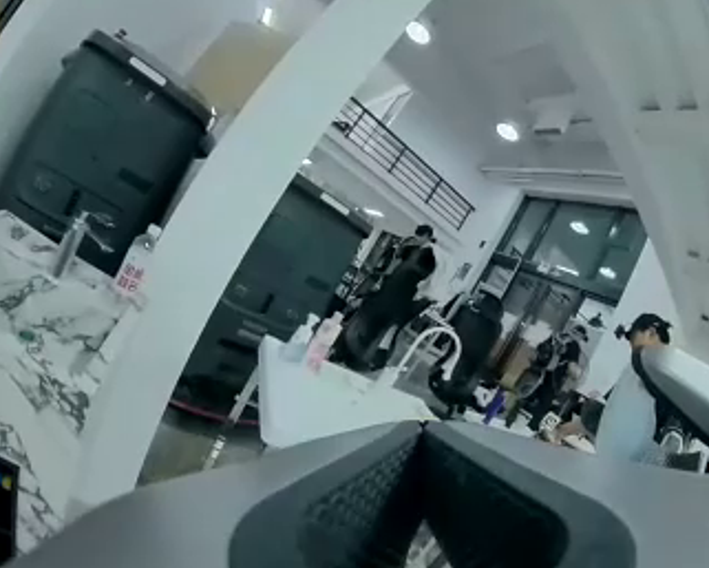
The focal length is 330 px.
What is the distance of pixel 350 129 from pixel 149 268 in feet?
21.34

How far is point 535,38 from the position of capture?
3.84 m

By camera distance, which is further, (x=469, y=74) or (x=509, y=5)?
(x=469, y=74)

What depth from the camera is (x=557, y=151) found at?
5.61 m

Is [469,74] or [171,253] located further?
[469,74]

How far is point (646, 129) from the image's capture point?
139.9 centimetres

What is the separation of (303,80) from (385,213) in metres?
6.69

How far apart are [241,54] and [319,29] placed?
1703 mm

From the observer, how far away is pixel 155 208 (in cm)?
109.0

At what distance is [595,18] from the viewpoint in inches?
41.48

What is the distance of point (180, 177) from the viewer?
110.3 centimetres

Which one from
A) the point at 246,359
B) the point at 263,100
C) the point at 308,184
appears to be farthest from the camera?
the point at 246,359

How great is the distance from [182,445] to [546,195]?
7.57m

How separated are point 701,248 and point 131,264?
3981 millimetres

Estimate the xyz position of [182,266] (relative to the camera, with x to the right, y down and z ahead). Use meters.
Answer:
(-0.451, -0.041, 0.858)

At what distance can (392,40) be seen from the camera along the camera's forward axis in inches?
33.20

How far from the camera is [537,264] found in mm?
6087

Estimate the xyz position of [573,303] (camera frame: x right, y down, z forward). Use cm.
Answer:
(393.0, 42.8, 520.5)

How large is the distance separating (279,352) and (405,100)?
7.05 metres

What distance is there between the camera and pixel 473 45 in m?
4.77

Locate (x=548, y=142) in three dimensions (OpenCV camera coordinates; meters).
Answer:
(3.842, -2.881, 5.584)

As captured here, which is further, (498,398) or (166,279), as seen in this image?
(498,398)

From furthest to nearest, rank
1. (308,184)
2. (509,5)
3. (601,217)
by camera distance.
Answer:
(601,217) → (509,5) → (308,184)
